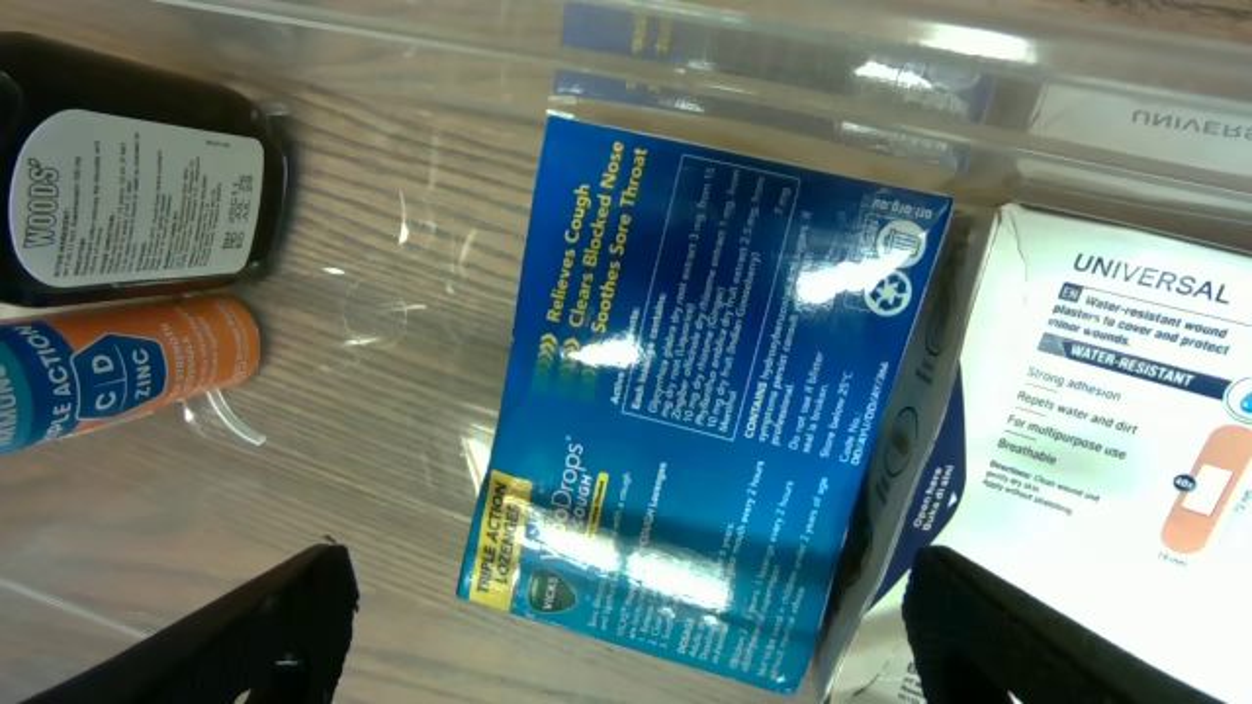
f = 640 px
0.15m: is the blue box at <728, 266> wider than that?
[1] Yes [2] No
2
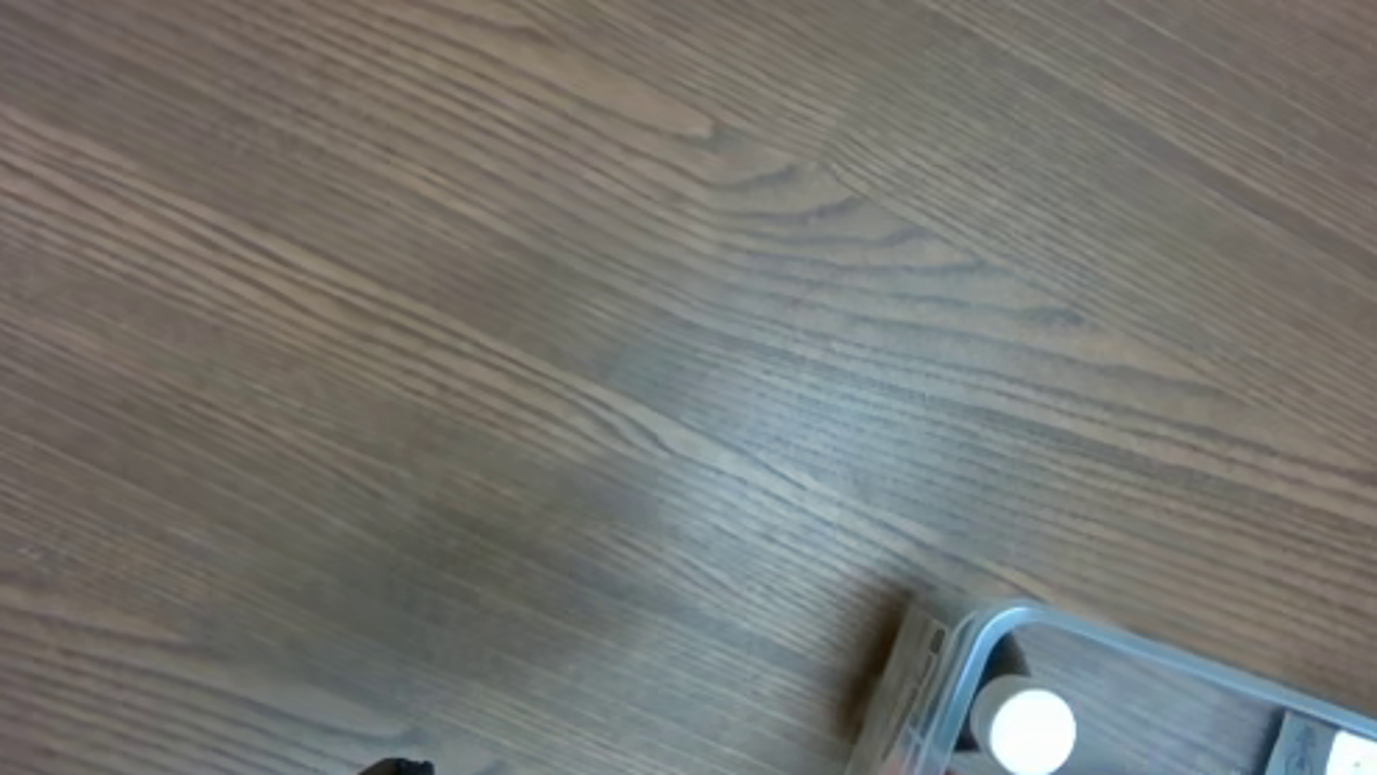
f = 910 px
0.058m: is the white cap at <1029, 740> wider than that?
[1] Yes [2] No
2
